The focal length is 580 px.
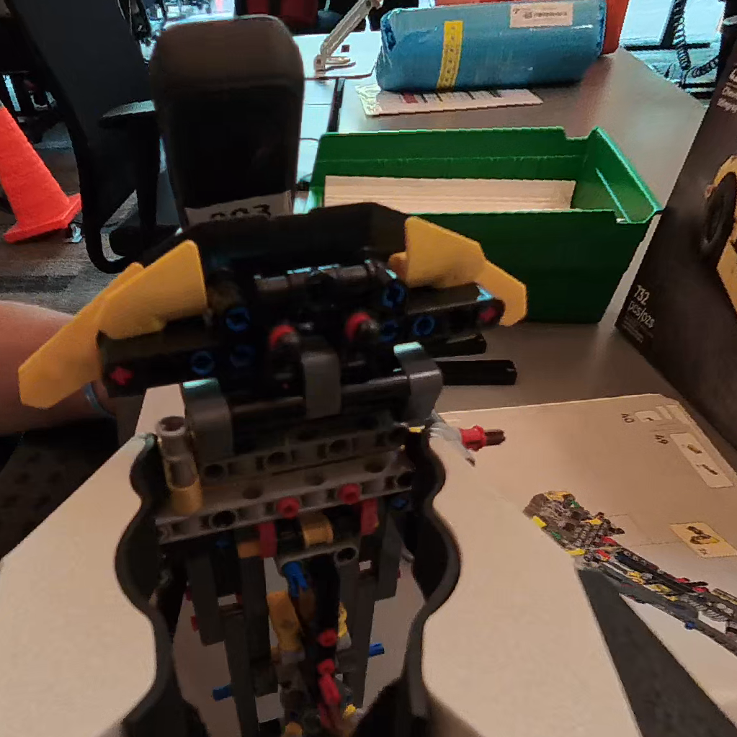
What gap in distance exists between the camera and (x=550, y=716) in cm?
6.5

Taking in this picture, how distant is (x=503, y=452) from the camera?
42.5 centimetres

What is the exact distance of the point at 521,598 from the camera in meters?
0.084

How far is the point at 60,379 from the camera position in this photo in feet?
0.398

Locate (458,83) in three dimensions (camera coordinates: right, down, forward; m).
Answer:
(0.149, -0.483, 1.210)

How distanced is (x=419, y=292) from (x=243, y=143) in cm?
9.7

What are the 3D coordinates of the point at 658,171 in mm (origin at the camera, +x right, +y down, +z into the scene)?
(365, -234, 877)

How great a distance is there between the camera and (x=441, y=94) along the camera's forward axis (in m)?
1.210

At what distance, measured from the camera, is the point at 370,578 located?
18.4 cm

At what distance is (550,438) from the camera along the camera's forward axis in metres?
0.439

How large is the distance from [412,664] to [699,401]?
461 mm

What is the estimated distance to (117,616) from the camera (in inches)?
2.88

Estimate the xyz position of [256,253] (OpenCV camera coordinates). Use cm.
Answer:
(-2.4, -2.3, 12.8)

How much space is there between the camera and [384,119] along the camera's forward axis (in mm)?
1096
